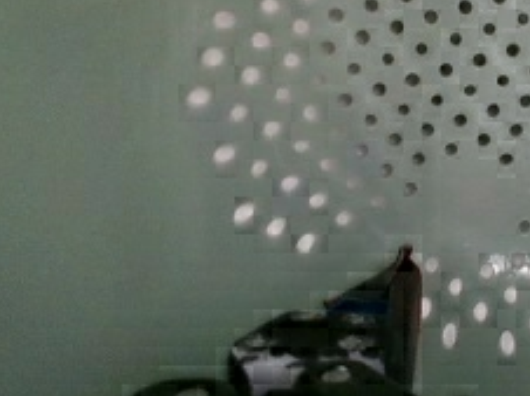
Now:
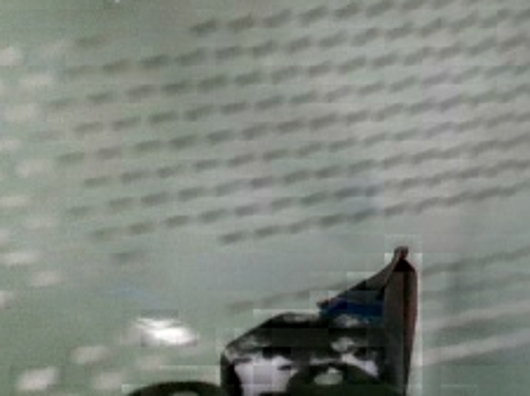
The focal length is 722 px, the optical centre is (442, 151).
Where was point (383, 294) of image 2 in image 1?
on the gripper
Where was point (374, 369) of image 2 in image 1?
on the gripper
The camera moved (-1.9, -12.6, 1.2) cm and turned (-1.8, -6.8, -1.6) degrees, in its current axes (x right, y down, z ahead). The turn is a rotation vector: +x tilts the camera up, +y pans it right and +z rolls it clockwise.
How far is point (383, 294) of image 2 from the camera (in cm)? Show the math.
Match in image 1: it moves with the camera, so can't triangulate
Estimated depth ~ 13.5 cm
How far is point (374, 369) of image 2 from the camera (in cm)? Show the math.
Match in image 1: it moves with the camera, so can't triangulate
Estimated depth ~ 11.0 cm
